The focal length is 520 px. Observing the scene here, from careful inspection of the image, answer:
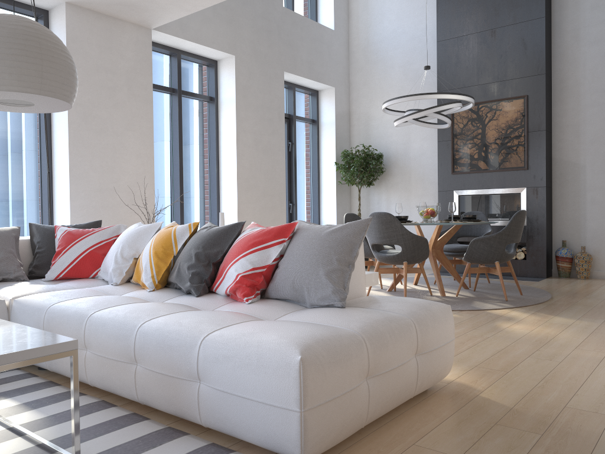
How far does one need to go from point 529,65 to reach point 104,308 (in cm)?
642

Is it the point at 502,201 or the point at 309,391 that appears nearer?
the point at 309,391

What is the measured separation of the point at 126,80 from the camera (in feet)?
18.6

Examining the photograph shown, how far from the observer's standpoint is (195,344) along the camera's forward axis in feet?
6.60

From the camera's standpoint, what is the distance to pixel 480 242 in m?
5.17

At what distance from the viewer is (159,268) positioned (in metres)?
3.12

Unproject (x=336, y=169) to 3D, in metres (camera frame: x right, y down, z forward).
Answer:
(0.55, -0.93, 8.56)

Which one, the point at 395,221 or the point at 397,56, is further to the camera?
the point at 397,56

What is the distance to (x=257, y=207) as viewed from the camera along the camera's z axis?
23.9ft

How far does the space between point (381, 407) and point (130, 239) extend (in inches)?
81.9

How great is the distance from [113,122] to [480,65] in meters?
4.98

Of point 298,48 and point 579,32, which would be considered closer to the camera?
point 579,32

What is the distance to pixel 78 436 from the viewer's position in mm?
1816

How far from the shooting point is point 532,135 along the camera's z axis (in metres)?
6.94

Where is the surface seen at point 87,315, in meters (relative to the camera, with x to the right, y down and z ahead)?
(-1.04, 0.43, 2.54)

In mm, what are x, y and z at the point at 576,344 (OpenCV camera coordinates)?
(1782, 767, 3409)

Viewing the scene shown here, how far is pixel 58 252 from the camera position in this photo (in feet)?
12.3

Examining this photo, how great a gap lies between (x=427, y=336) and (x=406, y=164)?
6344mm

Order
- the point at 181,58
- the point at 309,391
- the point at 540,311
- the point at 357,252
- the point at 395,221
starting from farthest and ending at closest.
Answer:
1. the point at 181,58
2. the point at 395,221
3. the point at 540,311
4. the point at 357,252
5. the point at 309,391

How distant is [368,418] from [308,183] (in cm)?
707

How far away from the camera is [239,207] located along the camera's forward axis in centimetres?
702

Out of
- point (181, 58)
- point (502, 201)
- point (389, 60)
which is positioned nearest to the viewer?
point (181, 58)

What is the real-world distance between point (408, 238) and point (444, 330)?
2687 mm
